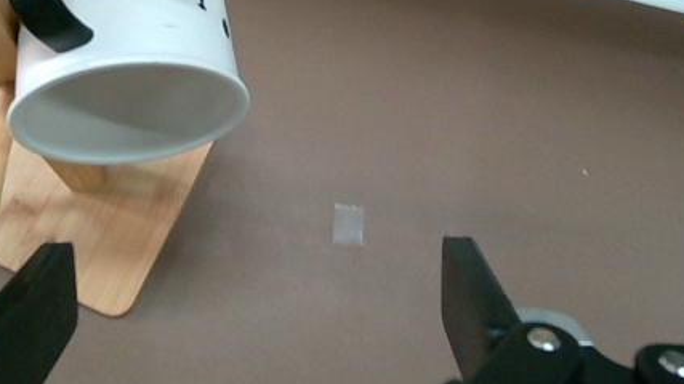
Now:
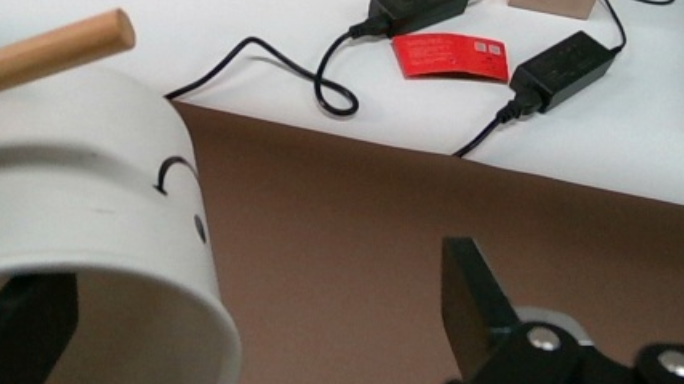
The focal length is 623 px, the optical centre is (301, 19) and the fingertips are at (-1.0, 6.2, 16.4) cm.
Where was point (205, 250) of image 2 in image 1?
[229, 44]
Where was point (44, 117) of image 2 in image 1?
out of view
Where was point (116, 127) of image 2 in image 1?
out of view
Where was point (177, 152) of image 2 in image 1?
out of view
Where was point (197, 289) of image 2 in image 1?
[227, 73]
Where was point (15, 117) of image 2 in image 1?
out of view
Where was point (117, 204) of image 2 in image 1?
[177, 18]
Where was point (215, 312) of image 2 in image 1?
[237, 86]
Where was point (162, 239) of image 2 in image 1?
[206, 43]
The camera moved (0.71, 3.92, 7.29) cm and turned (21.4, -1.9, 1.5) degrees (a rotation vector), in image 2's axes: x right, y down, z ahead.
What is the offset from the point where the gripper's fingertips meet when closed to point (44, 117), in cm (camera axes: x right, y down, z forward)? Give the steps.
Same point in image 1: out of view, so can't triangulate
Estimated depth ~ 16.9 cm
Right of the camera = (x - centre x) * depth / focal length = (44 - 301) * 16.9 / 623 = -7.0 cm
Down from the camera = (y - centre y) * depth / focal length = (117 - 19) * 16.9 / 623 = 2.7 cm
From the fingertips = (right, down, depth) - fingertips = (-7.0, 2.7, 16.9) - (-1.0, 6.2, 16.4) = (-6.0, -3.5, 0.5) cm
Between the fingers? no
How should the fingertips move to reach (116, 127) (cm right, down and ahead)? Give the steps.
Same point in image 1: out of view, so can't triangulate
Estimated depth ~ 17.6 cm
Right of the camera = (x - centre x) * depth / focal length = (116 - 301) * 17.6 / 623 = -5.2 cm
Down from the camera = (y - centre y) * depth / focal length = (127 - 19) * 17.6 / 623 = 3.1 cm
From the fingertips = (right, down, depth) - fingertips = (-5.2, 3.1, 17.6) - (-1.0, 6.2, 16.4) = (-4.2, -3.1, 1.2) cm
Between the fingers? no
